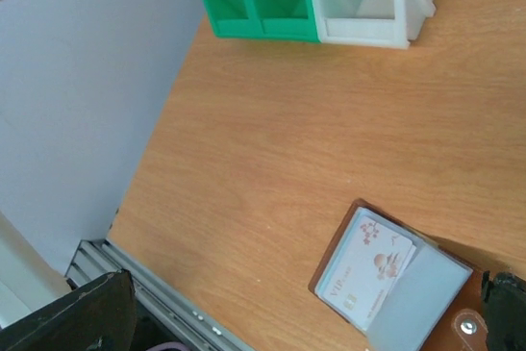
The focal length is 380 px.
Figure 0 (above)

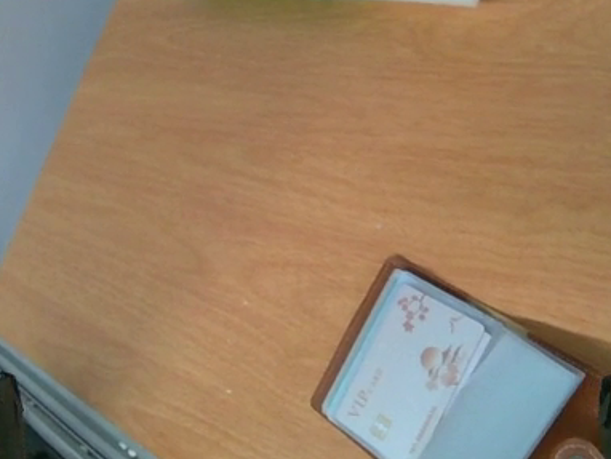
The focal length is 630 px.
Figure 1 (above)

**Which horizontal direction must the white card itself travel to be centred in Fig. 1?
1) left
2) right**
1

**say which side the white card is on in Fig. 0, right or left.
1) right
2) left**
1

